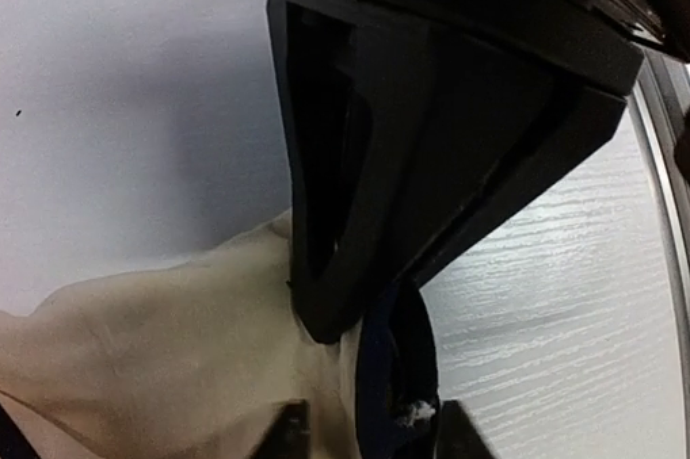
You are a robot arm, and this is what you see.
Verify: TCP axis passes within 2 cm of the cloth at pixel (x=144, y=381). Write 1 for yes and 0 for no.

0

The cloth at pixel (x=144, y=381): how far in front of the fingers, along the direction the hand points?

Roughly 0.7 cm

